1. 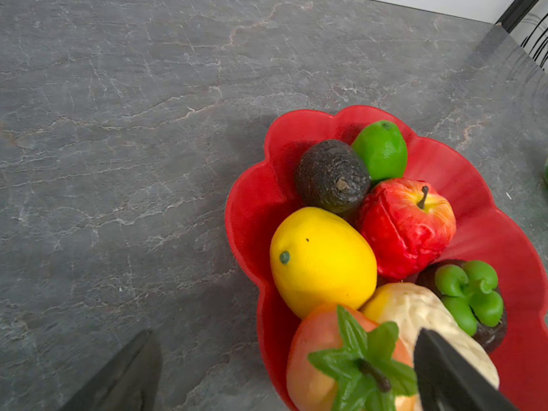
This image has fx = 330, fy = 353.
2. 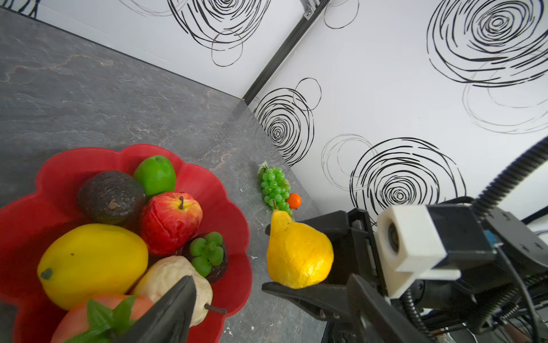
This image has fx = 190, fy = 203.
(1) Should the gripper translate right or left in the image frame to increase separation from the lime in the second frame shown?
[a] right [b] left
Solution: a
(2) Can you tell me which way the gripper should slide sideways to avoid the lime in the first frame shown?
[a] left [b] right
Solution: a
